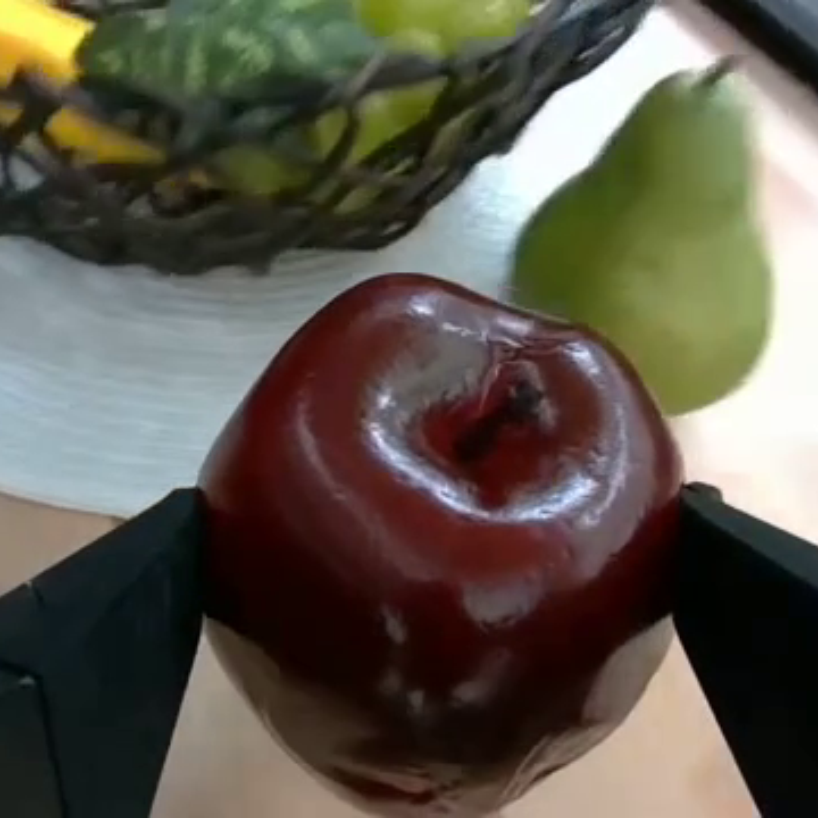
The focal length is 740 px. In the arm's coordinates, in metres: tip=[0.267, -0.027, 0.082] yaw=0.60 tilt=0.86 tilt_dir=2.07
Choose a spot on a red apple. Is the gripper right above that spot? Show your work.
Red apple: pixel (441, 532)
Going straight down, the gripper lands at: (454, 531)
Gap right in the picture ≈ -0.006 m
Gap up in the picture ≈ -0.009 m
Picture right, in the arm's axes = (cos(yaw), sin(yaw)) = (cos(0.60), sin(0.60)) = (0.825, 0.565)
Picture up, in the arm's axes = (-sin(yaw), cos(yaw)) = (-0.565, 0.825)
Move = gap right × picture right + gap up × picture up = -0.006 × (0.825, 0.565) + (-0.009) × (-0.565, 0.825) = (0.000, -0.011) m
New position = tip + move = (0.267, -0.027) + (0.000, -0.011) = (0.267, -0.038) m
Distance to move = √(0.000² + (-0.011)²) = 0.011 m
Lined up (within 0.02 m)? 0.011 < 0.02, so yes
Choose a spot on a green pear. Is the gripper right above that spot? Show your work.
Green pear: pixel (653, 235)
Going straight down, the gripper lands at: (454, 531)
Gap right in the picture ≈ 0.063 m
Gap up in the picture ≈ 0.094 m
Picture right, in the arm's axes = (cos(yaw), sin(yaw)) = (cos(0.60), sin(0.60)) = (0.825, 0.565)
Picture up, in the arm's axes = (-sin(yaw), cos(yaw)) = (-0.565, 0.825)
Move = gap right × picture right + gap up × picture up = 0.063 × (0.825, 0.565) + 0.094 × (-0.565, 0.825) = (-0.001, 0.113) m
New position = tip + move = (0.267, -0.027) + (-0.001, 0.113) = (0.266, 0.086) m
Distance to move = √((-0.001)² + 0.113²) = 0.113 m
Lined up (within 0.02 m)? 0.113 ≥ 0.02, so no
